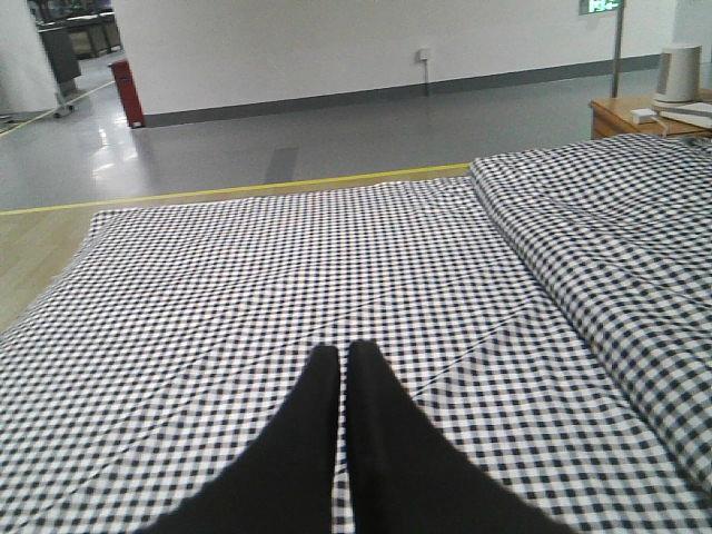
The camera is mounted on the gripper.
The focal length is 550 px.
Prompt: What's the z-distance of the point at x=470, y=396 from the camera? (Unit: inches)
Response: The point at x=470, y=396 has a depth from the camera of 28.5 inches.

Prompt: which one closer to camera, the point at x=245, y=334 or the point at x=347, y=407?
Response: Between the point at x=347, y=407 and the point at x=245, y=334, the nearer to the camera turns out to be the point at x=347, y=407.

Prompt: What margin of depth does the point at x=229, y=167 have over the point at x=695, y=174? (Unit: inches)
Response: From the viewpoint, the point at x=229, y=167 is farther than the point at x=695, y=174 by approximately 92.7 inches.

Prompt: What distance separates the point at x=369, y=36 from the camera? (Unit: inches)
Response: The point at x=369, y=36 appears at a camera distance of 168.0 inches.

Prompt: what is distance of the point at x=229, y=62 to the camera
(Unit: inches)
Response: The point at x=229, y=62 lies at roughly 171.7 inches from the camera.

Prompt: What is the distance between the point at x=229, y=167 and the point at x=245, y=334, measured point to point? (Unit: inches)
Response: A straight line from the point at x=229, y=167 to the point at x=245, y=334 would be 104.8 inches long.

